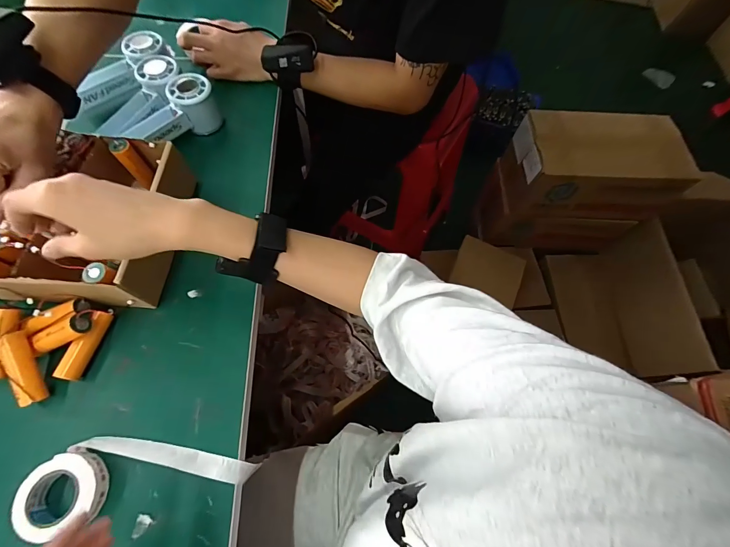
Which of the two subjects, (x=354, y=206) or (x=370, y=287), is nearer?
(x=370, y=287)

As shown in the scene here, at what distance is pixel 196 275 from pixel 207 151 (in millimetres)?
210

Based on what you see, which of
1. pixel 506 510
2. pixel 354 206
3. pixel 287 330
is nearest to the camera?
pixel 506 510

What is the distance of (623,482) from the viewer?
11.8 centimetres

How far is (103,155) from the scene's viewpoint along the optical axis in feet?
1.25

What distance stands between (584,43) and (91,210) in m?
1.75

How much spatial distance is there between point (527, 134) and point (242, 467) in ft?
2.97

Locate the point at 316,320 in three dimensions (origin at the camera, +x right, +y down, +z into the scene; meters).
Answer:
(-0.140, 0.134, 0.948)

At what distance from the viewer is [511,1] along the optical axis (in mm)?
1461

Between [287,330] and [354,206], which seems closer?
[287,330]

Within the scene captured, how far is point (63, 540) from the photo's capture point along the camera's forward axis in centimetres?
20.6

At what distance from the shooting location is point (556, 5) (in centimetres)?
139.3

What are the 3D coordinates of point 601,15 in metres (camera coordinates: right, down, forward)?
(0.904, -0.987, 1.254)

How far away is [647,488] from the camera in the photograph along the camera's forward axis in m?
0.11

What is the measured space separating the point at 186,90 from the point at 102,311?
0.997 ft

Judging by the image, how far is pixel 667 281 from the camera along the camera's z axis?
896 mm

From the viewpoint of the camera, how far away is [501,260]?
98.6 centimetres

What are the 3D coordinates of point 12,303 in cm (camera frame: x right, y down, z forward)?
(-34.4, 2.9, 32.0)

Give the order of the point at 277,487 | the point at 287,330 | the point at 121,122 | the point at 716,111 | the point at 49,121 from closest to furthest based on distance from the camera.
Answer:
the point at 49,121
the point at 121,122
the point at 277,487
the point at 287,330
the point at 716,111

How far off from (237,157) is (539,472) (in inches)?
20.57

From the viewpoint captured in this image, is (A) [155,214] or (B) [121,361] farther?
(B) [121,361]

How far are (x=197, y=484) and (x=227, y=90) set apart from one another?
546mm

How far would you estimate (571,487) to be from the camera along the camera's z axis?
0.419 feet
